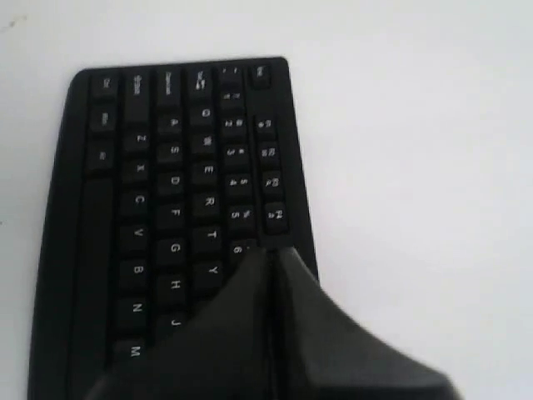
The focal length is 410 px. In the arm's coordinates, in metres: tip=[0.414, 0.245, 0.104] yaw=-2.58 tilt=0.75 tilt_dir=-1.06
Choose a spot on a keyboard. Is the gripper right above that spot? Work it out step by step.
Keyboard: pixel (178, 174)
Going straight down, the gripper lands at: (254, 324)
Offset right in the picture ≈ -0.045 m
Offset up in the picture ≈ 0.078 m
Picture right, in the arm's axes = (cos(yaw), sin(yaw)) = (cos(-2.58), sin(-2.58)) = (-0.846, -0.533)
Picture up, in the arm's axes = (-sin(yaw), cos(yaw)) = (0.533, -0.846)
Move = offset right × picture right + offset up × picture up = -0.045 × (-0.846, -0.533) + 0.078 × (0.533, -0.846) = (0.080, -0.042) m
Goal = tip + move = (0.414, 0.245) + (0.080, -0.042) = (0.494, 0.203) m
Length of the move = √(0.080² + (-0.042)²) = 0.090 m
Lined up (within 0.02 m)? 0.090 ≥ 0.02, so no
